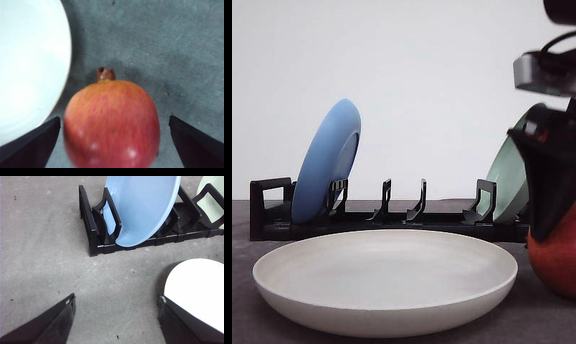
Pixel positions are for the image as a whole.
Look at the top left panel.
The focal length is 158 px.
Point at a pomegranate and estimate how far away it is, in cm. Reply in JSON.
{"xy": [112, 122], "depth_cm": 9.4}
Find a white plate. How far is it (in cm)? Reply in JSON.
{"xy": [31, 70], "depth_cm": 16.8}
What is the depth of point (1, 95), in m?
0.17
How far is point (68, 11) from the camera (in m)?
0.17
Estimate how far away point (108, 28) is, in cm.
17.0
